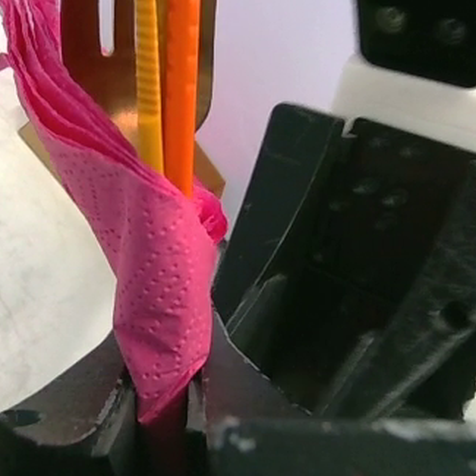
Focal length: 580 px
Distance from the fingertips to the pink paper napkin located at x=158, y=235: 2.3 in.
